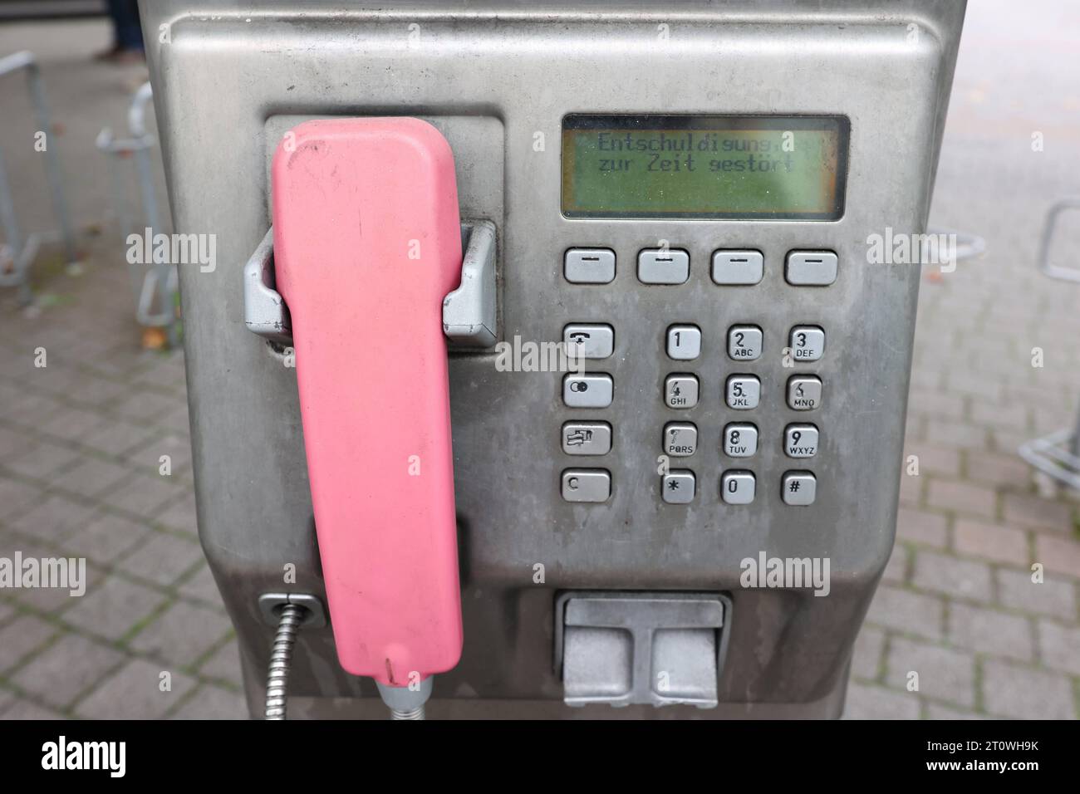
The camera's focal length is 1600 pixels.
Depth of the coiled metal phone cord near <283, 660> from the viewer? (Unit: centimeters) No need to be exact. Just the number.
65
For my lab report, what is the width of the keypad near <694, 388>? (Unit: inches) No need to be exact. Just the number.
4
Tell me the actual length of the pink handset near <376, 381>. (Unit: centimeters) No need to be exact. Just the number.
21
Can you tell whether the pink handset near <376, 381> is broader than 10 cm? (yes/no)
No
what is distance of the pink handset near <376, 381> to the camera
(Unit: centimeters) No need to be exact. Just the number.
60
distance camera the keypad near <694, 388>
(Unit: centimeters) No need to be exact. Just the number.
63
